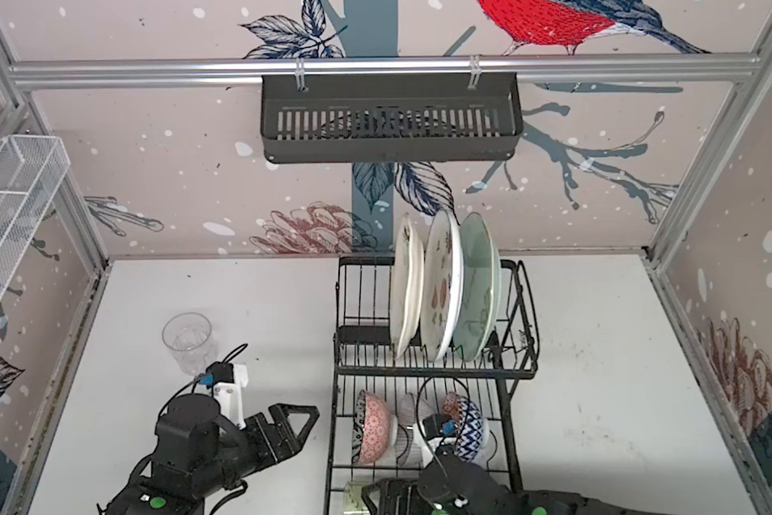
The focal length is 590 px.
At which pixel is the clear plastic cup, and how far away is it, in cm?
(191, 337), 106.7 cm
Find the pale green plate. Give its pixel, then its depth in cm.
(479, 312), 71.1 cm
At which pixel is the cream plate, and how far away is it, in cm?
(406, 288), 69.4 cm
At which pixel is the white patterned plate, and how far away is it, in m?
(445, 317), 0.691 m
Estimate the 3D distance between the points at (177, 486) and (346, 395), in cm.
41.1
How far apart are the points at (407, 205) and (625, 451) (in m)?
0.601
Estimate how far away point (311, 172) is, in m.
1.126
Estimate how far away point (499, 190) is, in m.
1.164
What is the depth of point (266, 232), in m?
1.233
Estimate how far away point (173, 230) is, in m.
1.229
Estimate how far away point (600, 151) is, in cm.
110.0
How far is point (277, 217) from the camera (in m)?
1.208
